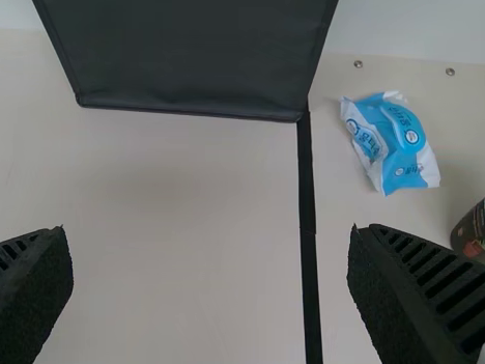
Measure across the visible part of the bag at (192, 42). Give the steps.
True size: about 29.3 cm
Endpoints: (52, 42), (323, 42)
Size in the image = 323 - 52 = 271 px
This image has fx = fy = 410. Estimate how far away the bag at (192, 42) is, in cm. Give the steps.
Distance = focal length * true size / size in the image = 410 * 29.3 / 271 = 44.3 cm
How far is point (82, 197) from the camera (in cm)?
47.1
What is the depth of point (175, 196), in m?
0.480
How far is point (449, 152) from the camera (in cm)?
53.6
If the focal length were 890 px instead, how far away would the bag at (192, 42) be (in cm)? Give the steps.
Distance = focal length * true size / size in the image = 890 * 29.3 / 271 = 96.2 cm
